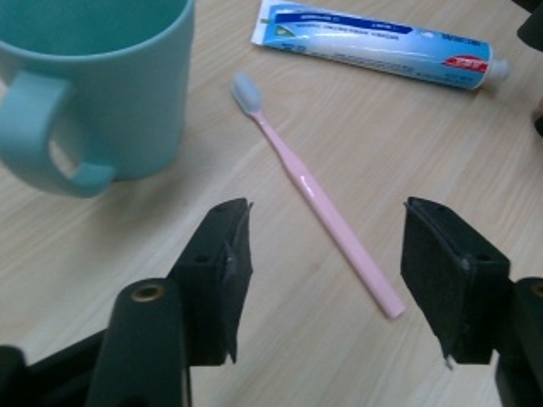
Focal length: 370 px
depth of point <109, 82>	14 cm
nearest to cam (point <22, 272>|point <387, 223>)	Point <22, 272>
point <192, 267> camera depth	7 cm
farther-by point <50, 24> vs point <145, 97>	3 cm
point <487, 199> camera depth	26 cm
